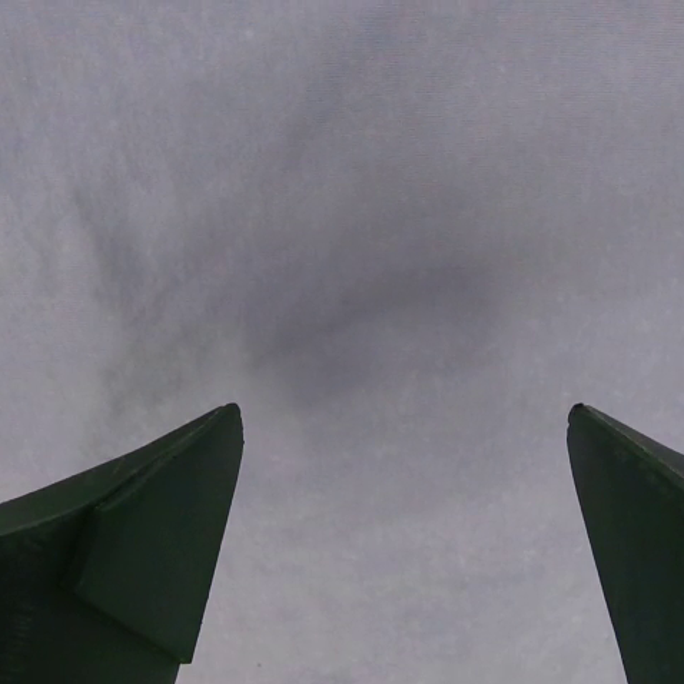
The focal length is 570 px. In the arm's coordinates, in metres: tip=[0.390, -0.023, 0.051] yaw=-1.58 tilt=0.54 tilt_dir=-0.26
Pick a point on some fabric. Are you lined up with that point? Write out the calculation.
Fabric: at (408, 228)
Going straight down, the gripper lands at: (387, 365)
Gap right in the picture ≈ 0.007 m
Gap up in the picture ≈ 0.045 m
Picture right, in the arm's axes = (cos(yaw), sin(yaw)) = (cos(-1.58), sin(-1.58)) = (-0.009, -1.000)
Picture up, in the arm's axes = (-sin(yaw), cos(yaw)) = (1.000, -0.009)
Move = gap right × picture right + gap up × picture up = 0.007 × (-0.009, -1.000) + 0.045 × (1.000, -0.009) = (0.045, -0.007) m
Target = tip + move = (0.390, -0.023) + (0.045, -0.007) = (0.435, -0.030) m
Length of the move = √(0.045² + (-0.007)²) = 0.046 m
Lined up (within 0.02 m)? 0.046 ≥ 0.02, so no
